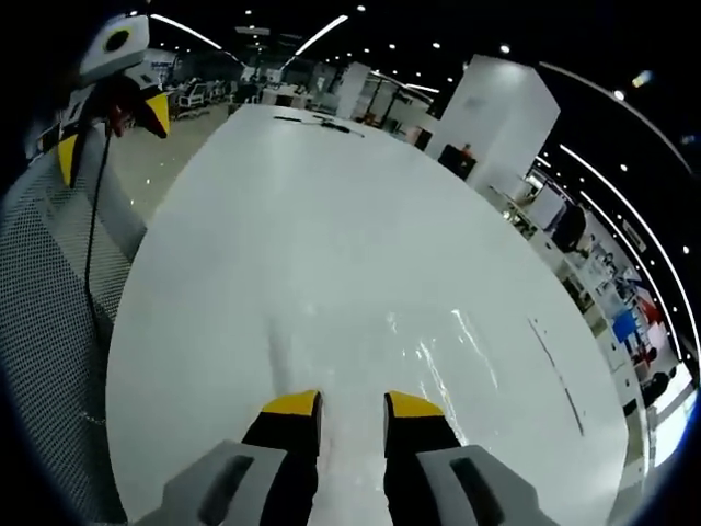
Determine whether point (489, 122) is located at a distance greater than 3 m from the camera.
no
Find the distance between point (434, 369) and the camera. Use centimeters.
~20.4 cm
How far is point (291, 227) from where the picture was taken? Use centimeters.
~27.8 cm
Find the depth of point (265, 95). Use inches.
~141.6 in
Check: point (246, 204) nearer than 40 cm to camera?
yes
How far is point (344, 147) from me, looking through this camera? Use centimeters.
~66.3 cm
